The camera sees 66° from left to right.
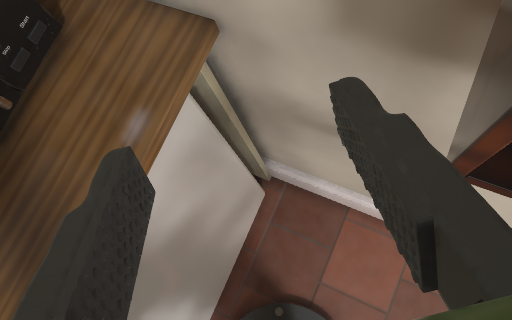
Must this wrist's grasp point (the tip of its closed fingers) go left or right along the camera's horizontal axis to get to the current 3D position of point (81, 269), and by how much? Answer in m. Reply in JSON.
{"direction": "left", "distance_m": 0.033}

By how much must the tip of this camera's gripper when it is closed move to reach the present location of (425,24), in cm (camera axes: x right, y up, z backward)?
(17.0, 12.0, -23.4)

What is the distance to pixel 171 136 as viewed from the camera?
23.70 inches

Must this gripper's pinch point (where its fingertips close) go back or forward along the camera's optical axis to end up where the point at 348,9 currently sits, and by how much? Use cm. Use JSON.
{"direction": "forward", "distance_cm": 26.2}

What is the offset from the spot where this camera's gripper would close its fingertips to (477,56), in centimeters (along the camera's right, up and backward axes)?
(22.7, 9.3, -24.6)

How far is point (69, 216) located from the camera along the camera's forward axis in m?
0.109

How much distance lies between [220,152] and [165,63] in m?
0.303

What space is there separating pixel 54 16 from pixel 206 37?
249 mm

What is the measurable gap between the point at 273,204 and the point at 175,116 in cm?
87.7

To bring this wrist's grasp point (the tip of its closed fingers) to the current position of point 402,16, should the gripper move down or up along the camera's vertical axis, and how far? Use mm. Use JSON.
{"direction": "up", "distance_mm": 129}

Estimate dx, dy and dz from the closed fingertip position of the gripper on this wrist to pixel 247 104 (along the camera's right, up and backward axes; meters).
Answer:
(-0.011, 0.107, -0.689)

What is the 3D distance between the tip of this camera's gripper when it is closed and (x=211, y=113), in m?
0.732

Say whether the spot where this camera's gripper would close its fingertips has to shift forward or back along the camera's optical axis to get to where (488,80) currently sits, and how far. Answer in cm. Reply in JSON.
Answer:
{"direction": "forward", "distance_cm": 6.3}

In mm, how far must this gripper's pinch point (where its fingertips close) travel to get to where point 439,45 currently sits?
336

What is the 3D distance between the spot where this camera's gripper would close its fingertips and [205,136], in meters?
0.579

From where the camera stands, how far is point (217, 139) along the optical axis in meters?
0.775

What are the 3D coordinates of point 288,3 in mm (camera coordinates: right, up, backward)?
(36, 175, -441)

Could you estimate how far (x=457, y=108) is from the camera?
1.632 ft

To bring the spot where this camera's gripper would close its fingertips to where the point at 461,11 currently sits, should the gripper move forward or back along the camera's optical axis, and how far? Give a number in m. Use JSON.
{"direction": "forward", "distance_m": 0.200}

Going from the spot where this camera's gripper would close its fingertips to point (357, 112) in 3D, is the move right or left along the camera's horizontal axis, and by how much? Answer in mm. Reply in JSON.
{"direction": "right", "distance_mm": 36}
